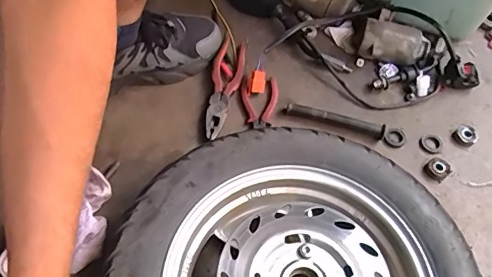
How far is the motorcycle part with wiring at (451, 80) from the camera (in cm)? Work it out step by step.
Endpoints: (375, 6), (479, 85)
True span ≈ 20.0 cm
Span in pixels = sqrt((479 - 375)^2 + (85 - 6)^2) = 131 px
Focal length ≈ 460 px
Depth = focal length * true span / span in pixels = 460 * 20.0 / 131 = 70.2 cm
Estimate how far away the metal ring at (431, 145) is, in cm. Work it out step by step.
Endpoints: (419, 144), (442, 144)
True span ≈ 3.4 cm
Span in pixels = 442 - 419 = 23 px
Depth = focal length * true span / span in pixels = 460 * 3.4 / 23 = 68.0 cm
